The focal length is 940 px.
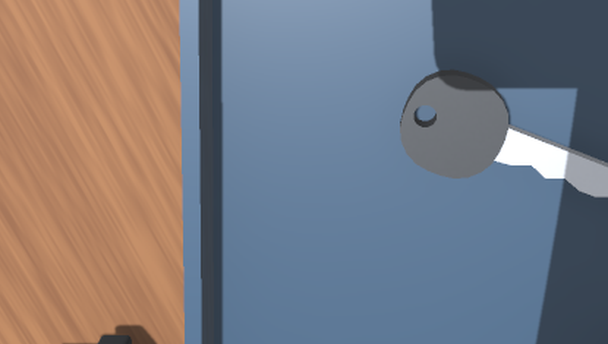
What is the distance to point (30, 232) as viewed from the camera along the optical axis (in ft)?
0.604

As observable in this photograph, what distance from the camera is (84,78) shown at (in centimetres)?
17.2

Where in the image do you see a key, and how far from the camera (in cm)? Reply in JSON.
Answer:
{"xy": [490, 138], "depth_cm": 16.0}

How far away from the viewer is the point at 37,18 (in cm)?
16.9

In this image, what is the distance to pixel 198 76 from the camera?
15.6cm
